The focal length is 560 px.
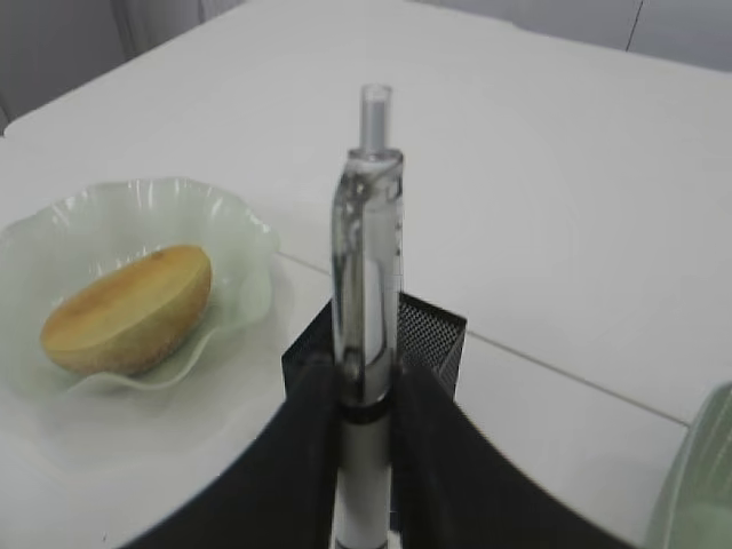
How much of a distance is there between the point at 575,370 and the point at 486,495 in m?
0.362

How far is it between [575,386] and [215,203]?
1.032 ft

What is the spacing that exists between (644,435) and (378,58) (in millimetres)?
600

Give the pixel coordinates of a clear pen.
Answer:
(366, 263)

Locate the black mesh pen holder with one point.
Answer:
[432, 334]

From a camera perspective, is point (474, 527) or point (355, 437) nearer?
point (474, 527)

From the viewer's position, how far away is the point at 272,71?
0.762m

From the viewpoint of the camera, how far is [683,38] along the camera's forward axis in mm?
803

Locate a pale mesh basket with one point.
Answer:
(700, 486)

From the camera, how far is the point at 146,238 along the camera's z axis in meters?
0.481

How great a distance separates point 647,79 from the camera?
0.735m

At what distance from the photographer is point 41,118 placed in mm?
673

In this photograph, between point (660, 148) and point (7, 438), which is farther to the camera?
point (660, 148)

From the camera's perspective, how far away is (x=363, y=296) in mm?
105

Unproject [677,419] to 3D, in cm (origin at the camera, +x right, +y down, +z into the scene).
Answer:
(20.4, 11.0, 37.3)

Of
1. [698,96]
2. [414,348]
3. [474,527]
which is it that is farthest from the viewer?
[698,96]

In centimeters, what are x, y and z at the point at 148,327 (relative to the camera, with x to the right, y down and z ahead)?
(-14.5, 4.9, 37.0)

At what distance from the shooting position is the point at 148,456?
13.96 inches

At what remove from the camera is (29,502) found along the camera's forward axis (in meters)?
0.333

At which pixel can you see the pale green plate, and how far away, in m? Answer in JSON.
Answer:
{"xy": [245, 247], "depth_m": 0.453}

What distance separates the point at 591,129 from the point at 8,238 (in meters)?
0.582
